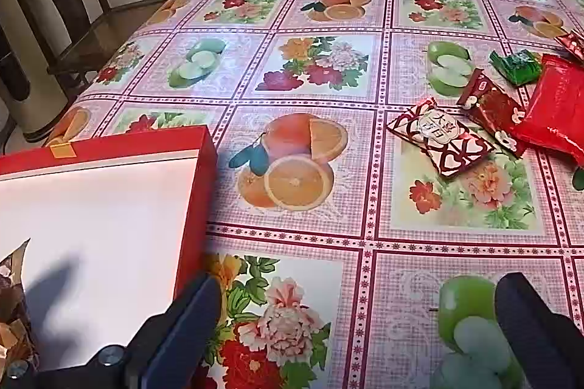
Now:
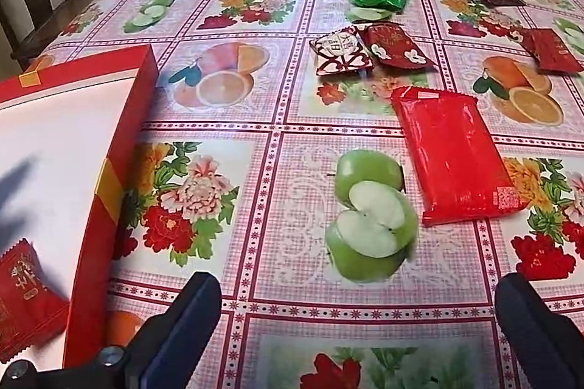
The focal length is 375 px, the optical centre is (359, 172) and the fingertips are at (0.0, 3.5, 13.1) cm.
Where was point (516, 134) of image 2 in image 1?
out of view
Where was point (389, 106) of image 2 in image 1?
[490, 215]
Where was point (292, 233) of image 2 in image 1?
[394, 382]
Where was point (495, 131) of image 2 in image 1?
out of view
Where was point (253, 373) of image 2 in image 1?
out of view
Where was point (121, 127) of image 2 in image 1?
[187, 236]
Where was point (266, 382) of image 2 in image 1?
out of view
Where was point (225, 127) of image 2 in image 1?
[306, 240]
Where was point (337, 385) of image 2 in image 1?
out of view
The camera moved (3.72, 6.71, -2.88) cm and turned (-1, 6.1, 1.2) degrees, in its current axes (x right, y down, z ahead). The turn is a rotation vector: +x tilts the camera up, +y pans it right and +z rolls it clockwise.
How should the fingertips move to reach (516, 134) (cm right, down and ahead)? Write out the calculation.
Same point in image 1: out of view, so can't triangulate
Estimated depth ≈ 25.1 cm
Right of the camera ≈ 11.2 cm
Down from the camera ≈ -2.7 cm
Offset = (right, down, depth) − fingertips = (11.2, -2.7, 25.1) − (0.0, 3.5, 13.1) = (11.2, -6.2, 12.0) cm
Between the fingers? no
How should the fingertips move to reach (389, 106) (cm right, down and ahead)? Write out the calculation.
Same point in image 1: (490, 215)
Lens distortion: small
With the camera's turn undone = (490, 215) rotated by (1, -6.1, -1.2) degrees = (447, 205)
Shift in y = 205 − 106 = 99 px
Pixels from centre = 205 − 172 = 33 px
Depth = (focal length × move down − pixels from centre × move ahead) ÷ shift = (375 × 6.71 − 33 × (-2.88)) ÷ 99 = (2516.25 − (-95.04)) ÷ 99 = 2611.29 ÷ 99 = 26.4 cm
Right of the camera = (x − centre x) × depth ÷ focal length = (389 − 359) × 26.4 ÷ 375 = 2.1 cm
Down from the camera = (y − centre y) × depth ÷ focal length = (106 − 172) × 26.4 ÷ 375 = -4.6 cm
Offset = (right, down, depth) − fingertips = (2.1, -4.6, 26.4) − (0.0, 3.5, 13.1) = (2.1, -8.1, 13.3) cm
Between the fingers? no
